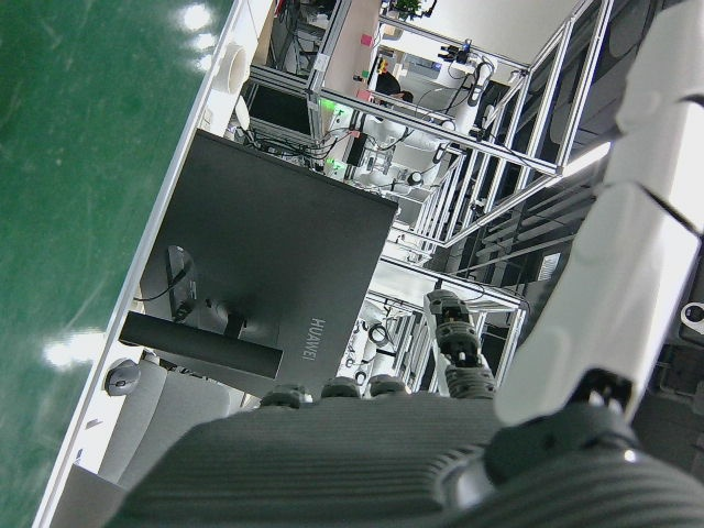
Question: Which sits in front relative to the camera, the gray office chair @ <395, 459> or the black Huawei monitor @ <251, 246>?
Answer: The gray office chair

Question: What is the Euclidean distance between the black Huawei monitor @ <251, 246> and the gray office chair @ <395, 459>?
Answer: 0.540 meters

